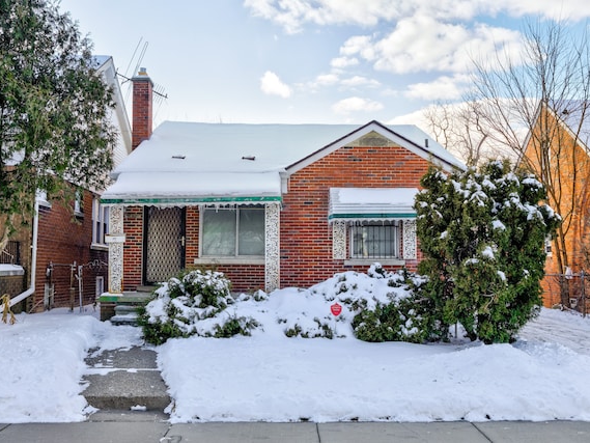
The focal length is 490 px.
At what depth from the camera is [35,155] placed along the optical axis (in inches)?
342

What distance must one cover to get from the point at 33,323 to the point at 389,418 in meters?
6.93

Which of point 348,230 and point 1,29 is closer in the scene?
point 1,29

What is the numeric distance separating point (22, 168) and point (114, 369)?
373 centimetres

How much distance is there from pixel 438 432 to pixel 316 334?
11.5 feet

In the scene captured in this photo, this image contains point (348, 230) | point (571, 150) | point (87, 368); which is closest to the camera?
point (87, 368)

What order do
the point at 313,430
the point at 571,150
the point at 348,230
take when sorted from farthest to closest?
the point at 571,150 > the point at 348,230 > the point at 313,430

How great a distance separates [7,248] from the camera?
1115 cm

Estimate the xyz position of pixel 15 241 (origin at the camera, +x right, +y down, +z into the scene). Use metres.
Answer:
(-6.45, 0.45, 11.27)

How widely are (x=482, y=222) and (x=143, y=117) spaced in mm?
9707

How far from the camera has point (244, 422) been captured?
16.9 feet

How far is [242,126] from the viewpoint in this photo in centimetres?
1529

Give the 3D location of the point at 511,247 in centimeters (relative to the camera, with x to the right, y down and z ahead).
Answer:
(328, 39, 753)

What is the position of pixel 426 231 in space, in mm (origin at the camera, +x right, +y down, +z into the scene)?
(2131, 168, 8023)

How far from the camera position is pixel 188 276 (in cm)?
880

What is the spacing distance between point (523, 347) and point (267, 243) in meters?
5.55

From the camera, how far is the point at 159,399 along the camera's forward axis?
569cm

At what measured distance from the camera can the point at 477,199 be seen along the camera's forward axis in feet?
24.3

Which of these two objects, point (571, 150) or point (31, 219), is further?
point (571, 150)

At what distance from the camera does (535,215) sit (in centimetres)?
735

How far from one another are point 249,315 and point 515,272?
4.30 meters

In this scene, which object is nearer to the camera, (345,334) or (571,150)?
(345,334)

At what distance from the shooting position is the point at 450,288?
26.6 feet
